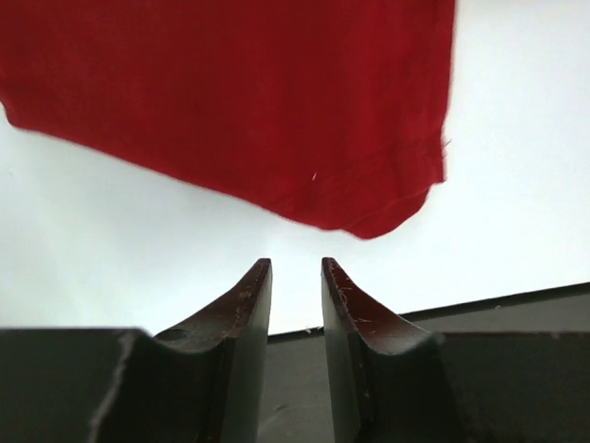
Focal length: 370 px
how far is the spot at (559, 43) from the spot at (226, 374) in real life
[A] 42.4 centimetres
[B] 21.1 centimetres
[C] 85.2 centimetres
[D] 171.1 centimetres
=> [B]
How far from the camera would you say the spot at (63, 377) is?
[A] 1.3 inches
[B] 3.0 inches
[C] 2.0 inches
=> [A]
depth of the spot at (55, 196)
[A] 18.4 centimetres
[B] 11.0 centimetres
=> [A]
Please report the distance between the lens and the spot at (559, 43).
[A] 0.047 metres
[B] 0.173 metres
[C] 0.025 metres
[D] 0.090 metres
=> [B]
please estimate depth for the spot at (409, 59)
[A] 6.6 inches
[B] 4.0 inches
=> [A]
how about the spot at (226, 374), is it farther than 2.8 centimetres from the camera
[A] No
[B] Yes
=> [B]
